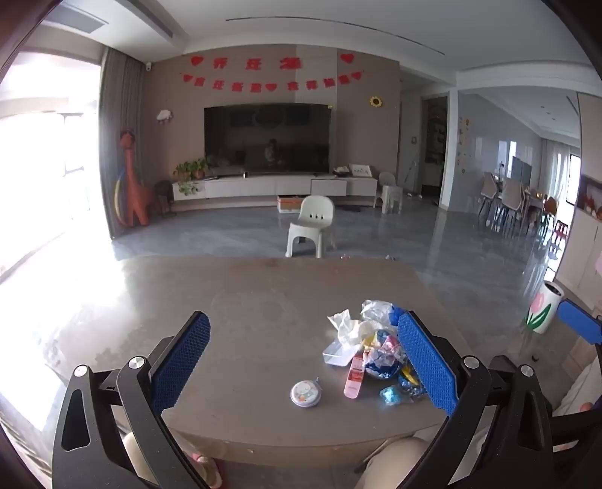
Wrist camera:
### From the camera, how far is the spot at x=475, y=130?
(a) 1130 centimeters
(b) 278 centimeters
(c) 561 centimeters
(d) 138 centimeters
b

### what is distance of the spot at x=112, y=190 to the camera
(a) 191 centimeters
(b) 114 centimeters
a

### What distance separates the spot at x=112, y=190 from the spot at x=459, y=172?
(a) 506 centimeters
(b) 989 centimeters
a

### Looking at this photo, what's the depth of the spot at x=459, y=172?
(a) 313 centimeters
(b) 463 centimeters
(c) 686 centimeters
a

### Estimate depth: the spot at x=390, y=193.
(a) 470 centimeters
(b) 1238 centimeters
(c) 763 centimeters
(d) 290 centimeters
d

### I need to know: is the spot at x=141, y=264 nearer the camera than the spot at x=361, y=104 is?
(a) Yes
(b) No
a

